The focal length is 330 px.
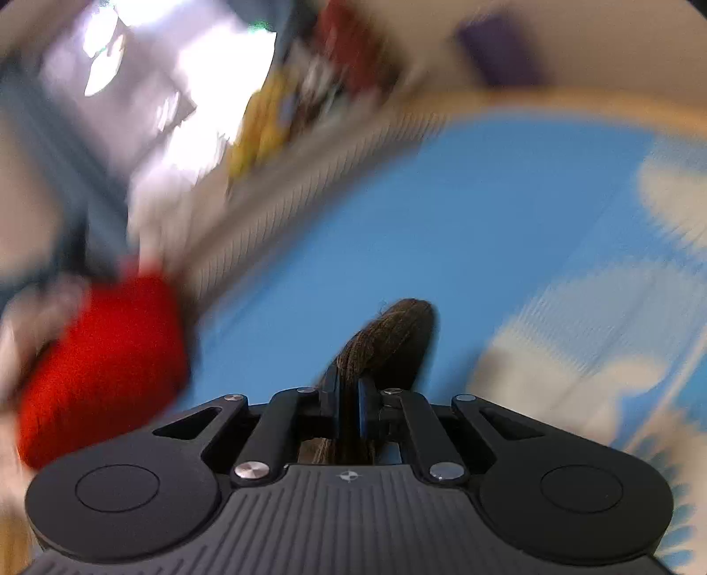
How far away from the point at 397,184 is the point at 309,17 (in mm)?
1062

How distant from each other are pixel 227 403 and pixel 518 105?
66.2cm

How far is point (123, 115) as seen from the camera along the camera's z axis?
1295 millimetres

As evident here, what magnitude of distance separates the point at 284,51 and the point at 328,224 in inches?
38.38

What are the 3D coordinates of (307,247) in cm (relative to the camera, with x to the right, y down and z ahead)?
(-9.1, -9.8, 64.9)

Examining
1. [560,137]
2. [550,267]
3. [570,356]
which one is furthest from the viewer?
[560,137]

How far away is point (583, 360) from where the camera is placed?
0.20 m

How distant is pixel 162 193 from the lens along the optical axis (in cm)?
91.8

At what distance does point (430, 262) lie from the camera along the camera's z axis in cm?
39.5

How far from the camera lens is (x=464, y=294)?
32.8cm

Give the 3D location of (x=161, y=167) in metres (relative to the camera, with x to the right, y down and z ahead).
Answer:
(-1.053, -0.709, 1.492)

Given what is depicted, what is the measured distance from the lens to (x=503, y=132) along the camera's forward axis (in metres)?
0.49

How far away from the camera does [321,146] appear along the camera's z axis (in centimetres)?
93.2

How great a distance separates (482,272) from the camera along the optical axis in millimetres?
331

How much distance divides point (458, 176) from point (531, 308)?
305 mm

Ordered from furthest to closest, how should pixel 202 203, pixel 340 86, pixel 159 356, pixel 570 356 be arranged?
pixel 202 203 → pixel 340 86 → pixel 159 356 → pixel 570 356

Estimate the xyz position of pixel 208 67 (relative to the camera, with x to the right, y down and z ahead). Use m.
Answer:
(-0.776, -1.225, 1.329)

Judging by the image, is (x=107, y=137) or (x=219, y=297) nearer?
(x=219, y=297)

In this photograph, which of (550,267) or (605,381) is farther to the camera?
(550,267)

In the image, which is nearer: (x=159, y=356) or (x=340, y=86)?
(x=159, y=356)

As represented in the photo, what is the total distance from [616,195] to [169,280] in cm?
101.1

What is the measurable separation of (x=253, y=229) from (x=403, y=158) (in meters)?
0.52

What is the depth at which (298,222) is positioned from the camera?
2.591ft
